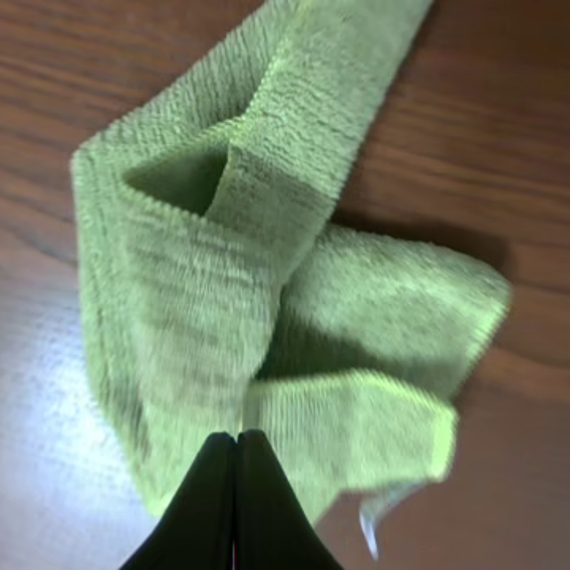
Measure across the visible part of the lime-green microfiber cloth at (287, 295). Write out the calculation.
Real size ≈ 18.4 cm
Endpoints: (218, 44), (341, 490)
Size in the image = √((341 - 218)² + (490 - 44)²) = 463 px
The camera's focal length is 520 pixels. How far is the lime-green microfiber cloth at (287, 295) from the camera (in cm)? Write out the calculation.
Depth = focal length · real size / size in the image = 520 · 18.4 / 463 = 20.7 cm
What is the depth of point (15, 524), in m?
0.259
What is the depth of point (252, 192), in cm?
16.8
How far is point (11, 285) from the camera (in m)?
0.233
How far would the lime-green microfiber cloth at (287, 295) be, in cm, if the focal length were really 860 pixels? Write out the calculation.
Depth = focal length · real size / size in the image = 860 · 18.4 / 463 = 34.2 cm
